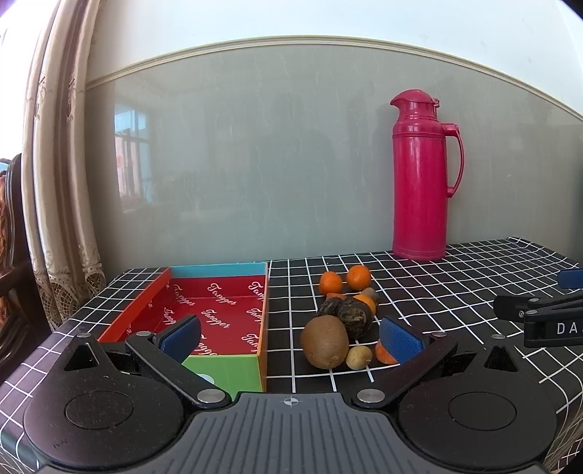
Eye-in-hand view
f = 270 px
Ignoring perspective, the bigger of the kiwi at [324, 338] and the small tan round fruit at [359, 356] is the kiwi.
Measured against the kiwi, the box at [227, 296] falls to the left in the image.
Distance to the camera of the kiwi, compared with the box at [227, 296]: closer.
